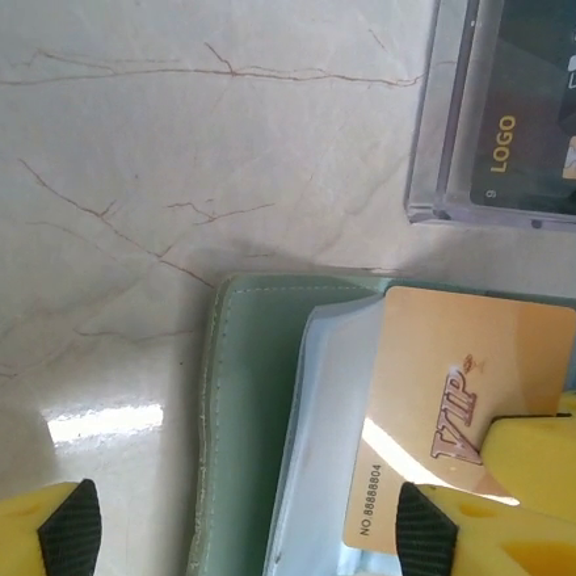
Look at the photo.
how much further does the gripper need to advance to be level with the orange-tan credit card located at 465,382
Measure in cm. 5.9 centimetres
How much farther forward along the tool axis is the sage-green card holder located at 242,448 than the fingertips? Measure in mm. 30 millimetres
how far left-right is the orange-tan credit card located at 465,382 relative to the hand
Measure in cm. Right: 6.4 centimetres
